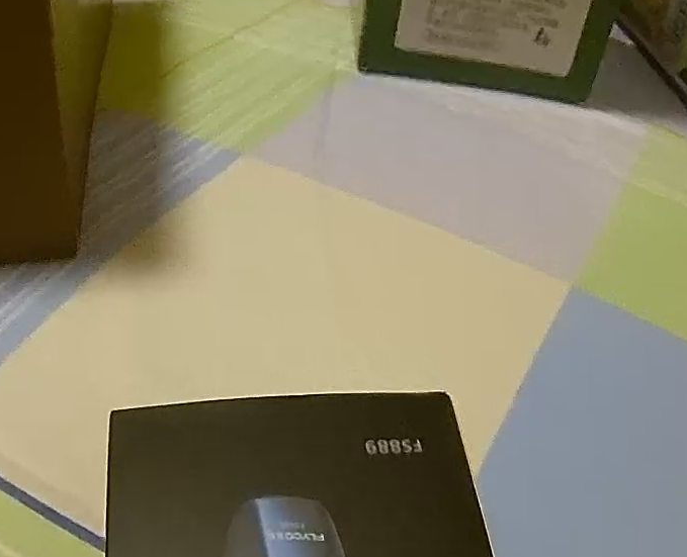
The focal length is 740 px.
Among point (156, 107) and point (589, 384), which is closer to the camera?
point (589, 384)

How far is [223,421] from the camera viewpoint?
0.15 m

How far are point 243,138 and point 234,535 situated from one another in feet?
0.77

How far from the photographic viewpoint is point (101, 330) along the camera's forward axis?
0.798 feet

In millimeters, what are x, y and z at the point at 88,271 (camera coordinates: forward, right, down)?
(263, -91, -5)

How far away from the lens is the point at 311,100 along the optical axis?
1.196 ft

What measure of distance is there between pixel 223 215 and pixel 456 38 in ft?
0.55

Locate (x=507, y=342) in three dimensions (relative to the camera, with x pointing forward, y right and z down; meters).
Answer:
(0.261, 0.057, 0.021)

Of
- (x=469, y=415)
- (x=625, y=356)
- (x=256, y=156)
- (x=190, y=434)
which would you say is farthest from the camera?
(x=256, y=156)

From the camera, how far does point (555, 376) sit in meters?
0.25

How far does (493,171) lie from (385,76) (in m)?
0.09

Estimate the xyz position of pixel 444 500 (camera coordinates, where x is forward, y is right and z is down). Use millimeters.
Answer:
(137, 19, 41)

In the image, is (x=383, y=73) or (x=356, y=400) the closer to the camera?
(x=356, y=400)

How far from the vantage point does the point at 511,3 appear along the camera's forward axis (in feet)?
1.19

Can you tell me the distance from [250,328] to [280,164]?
0.317ft

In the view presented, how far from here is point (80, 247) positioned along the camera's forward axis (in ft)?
0.89

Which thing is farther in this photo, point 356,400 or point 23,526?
point 23,526

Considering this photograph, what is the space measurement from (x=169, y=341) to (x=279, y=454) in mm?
111

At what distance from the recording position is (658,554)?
20.4 cm

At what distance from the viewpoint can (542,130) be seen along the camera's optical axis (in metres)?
0.37

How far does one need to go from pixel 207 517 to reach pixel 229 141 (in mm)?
228

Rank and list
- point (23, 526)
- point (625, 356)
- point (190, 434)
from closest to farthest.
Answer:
point (190, 434) → point (23, 526) → point (625, 356)

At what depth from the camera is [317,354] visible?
0.24 metres
